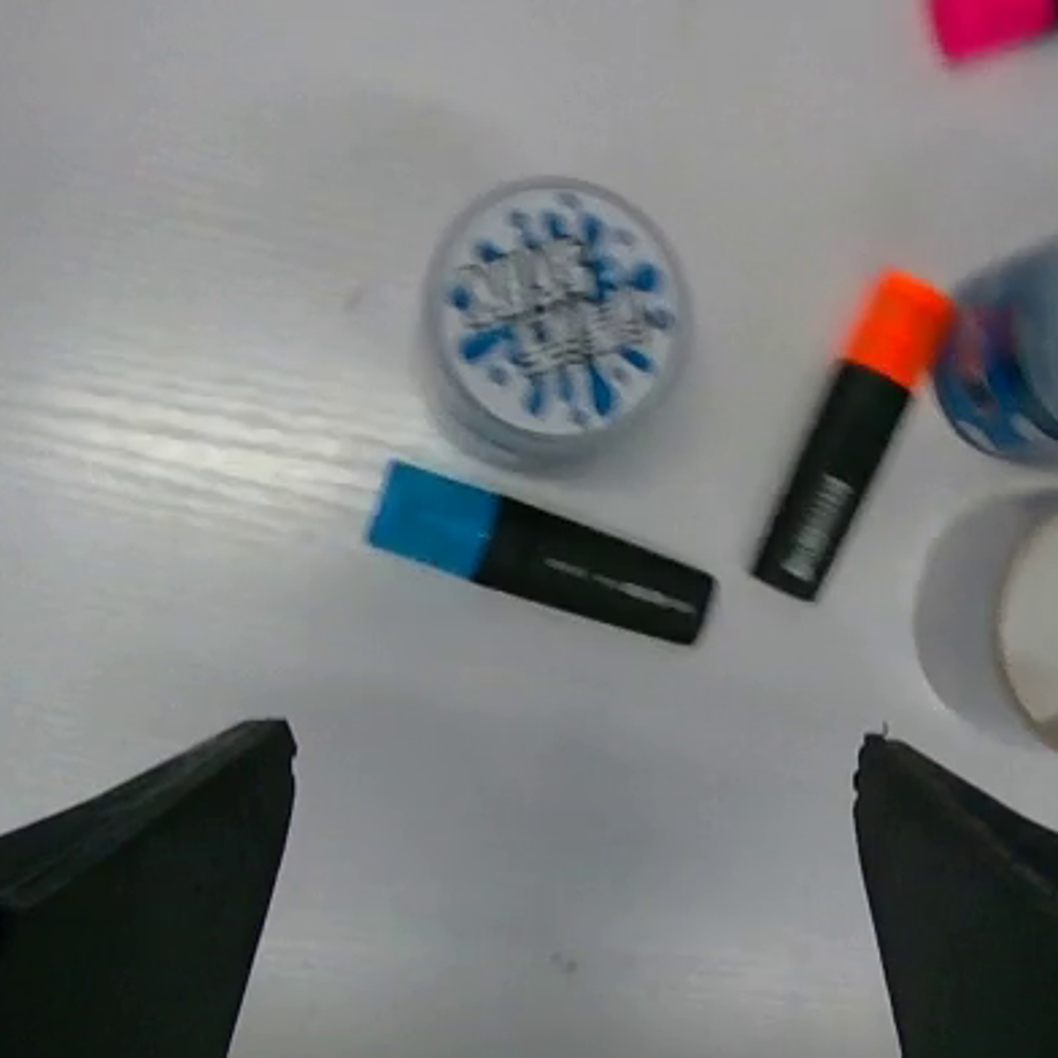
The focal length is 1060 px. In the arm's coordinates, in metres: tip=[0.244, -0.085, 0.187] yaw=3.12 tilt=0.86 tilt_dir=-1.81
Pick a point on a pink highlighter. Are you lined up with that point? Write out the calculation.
Pink highlighter: pixel (983, 14)
Where the gripper would land if lowered vertically: (451, 662)
Gap right in the image ≈ 0.162 m
Gap up in the image ≈ 0.202 m
Image right, in the arm's axes = (cos(yaw), sin(yaw)) = (cos(3.12), sin(3.12)) = (-1.000, 0.022)
Image up, in the arm's axes = (-sin(yaw), cos(yaw)) = (-0.022, -1.000)
Move = gap right × image right + gap up × image up = 0.162 × (-1.000, 0.022) + 0.202 × (-0.022, -1.000) = (-0.166, -0.198) m
Goal = tip + move = (0.244, -0.085) + (-0.166, -0.198) = (0.078, -0.283) m
Distance to move = √((-0.166)² + (-0.198)²) = 0.258 m
Lined up (within 0.02 m)? 0.258 ≥ 0.02, so no
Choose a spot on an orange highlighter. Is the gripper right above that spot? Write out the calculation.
Orange highlighter: pixel (900, 333)
Where the gripper would land if lowered vertically: (451, 662)
Gap right in the image ≈ 0.135 m
Gap up in the image ≈ 0.102 m
Image right, in the arm's axes = (cos(yaw), sin(yaw)) = (cos(3.12), sin(3.12)) = (-1.000, 0.022)
Image up, in the arm's axes = (-sin(yaw), cos(yaw)) = (-0.022, -1.000)
Move = gap right × image right + gap up × image up = 0.135 × (-1.000, 0.022) + 0.102 × (-0.022, -1.000) = (-0.137, -0.099) m
Goal = tip + move = (0.244, -0.085) + (-0.137, -0.099) = (0.107, -0.184) m
Distance to move = √((-0.137)² + (-0.099)²) = 0.169 m
Lined up (within 0.02 m)? 0.169 ≥ 0.02, so no
